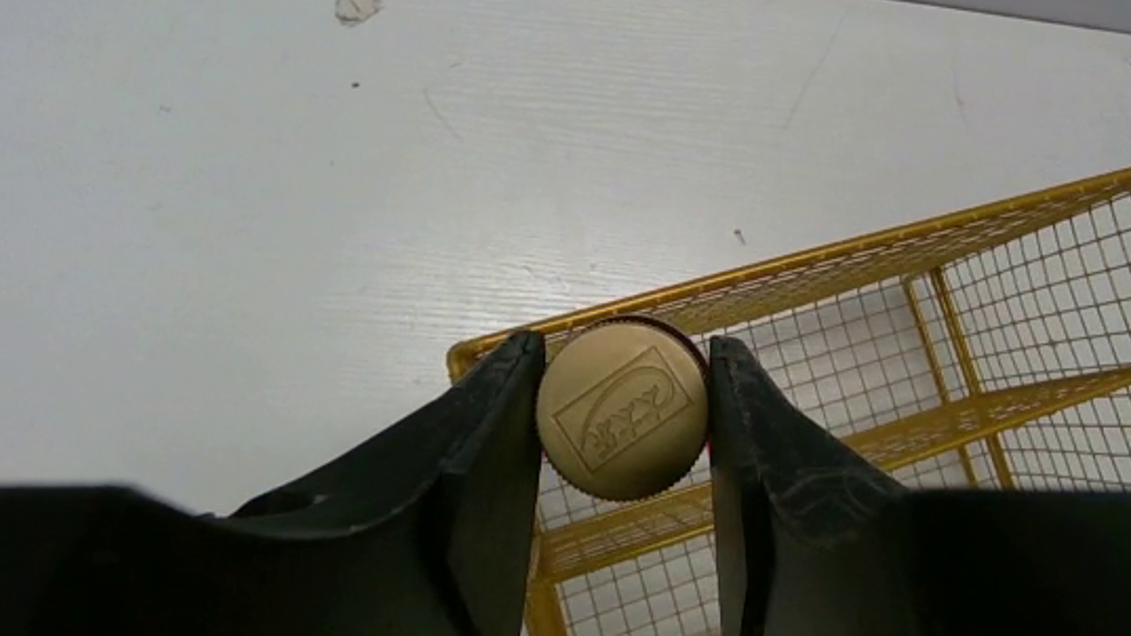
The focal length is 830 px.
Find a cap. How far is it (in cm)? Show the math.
Position in the image: (624, 386)
Opposite edges: (622, 321), (622, 500)
Size in the image = 500 - 321 = 179 px
Physical size ≈ 2.8 cm
Depth = focal length * physical size / size in the image = 830 * 2.8 / 179 = 13.0 cm
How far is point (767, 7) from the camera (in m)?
0.532
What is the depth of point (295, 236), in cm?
46.3
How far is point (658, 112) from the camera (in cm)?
50.7
